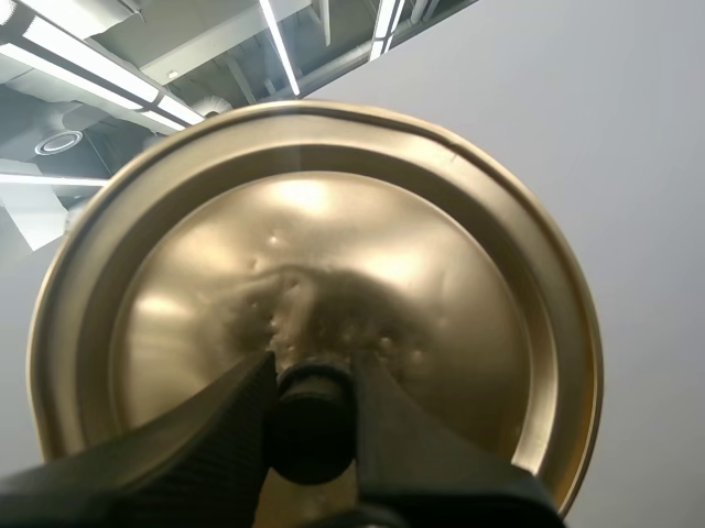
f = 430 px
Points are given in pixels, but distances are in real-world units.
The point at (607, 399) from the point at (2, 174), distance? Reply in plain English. The distance from the point at (607, 399) to the point at (2, 174) is 2.87m.
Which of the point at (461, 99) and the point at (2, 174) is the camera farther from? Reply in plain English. Between the point at (461, 99) and the point at (2, 174), the one lying at greater depth is the point at (2, 174).
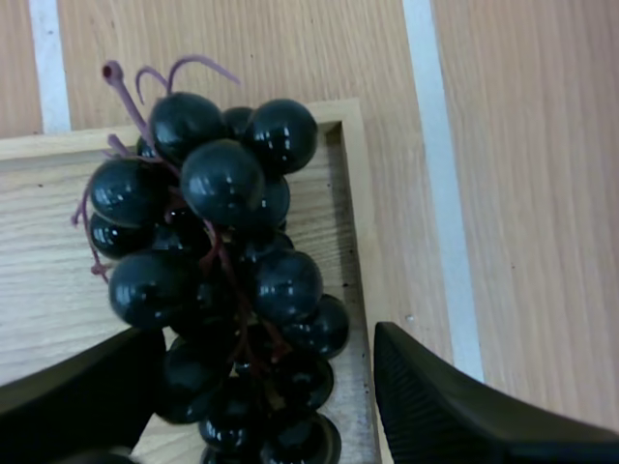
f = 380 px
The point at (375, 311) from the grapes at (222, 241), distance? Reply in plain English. The distance from the point at (375, 311) to the grapes at (222, 241) is 0.06m.
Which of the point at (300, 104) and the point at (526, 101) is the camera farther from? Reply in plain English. Between the point at (300, 104) and the point at (526, 101), the one lying at greater depth is the point at (526, 101).
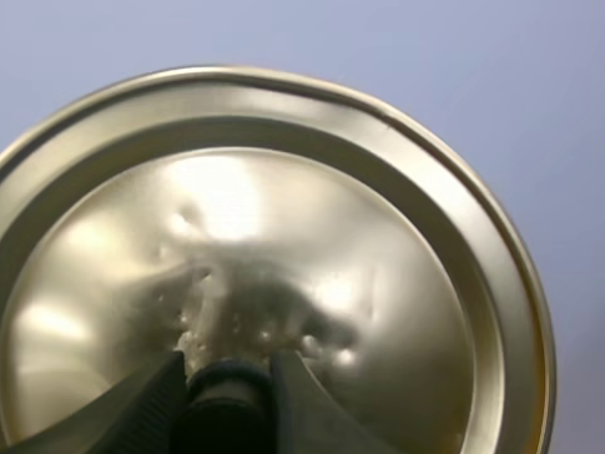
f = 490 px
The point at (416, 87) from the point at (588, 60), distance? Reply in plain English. The distance from the point at (416, 87) to the point at (588, 60) is 0.13m.
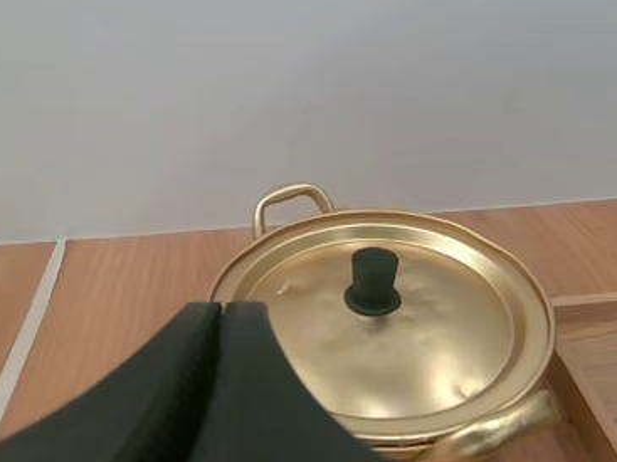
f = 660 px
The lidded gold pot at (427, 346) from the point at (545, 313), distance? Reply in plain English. The distance from the lidded gold pot at (427, 346) to the point at (545, 313) is 0.06m.
